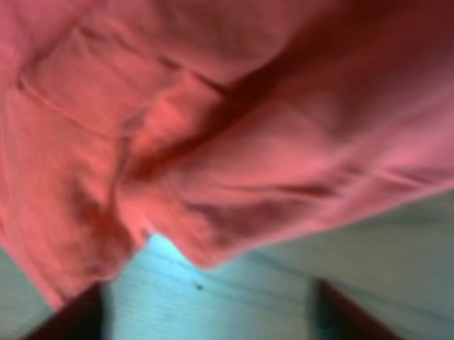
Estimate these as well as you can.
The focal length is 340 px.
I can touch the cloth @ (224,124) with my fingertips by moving one centimetre to the right, three centimetres up and eight centimetres forward.
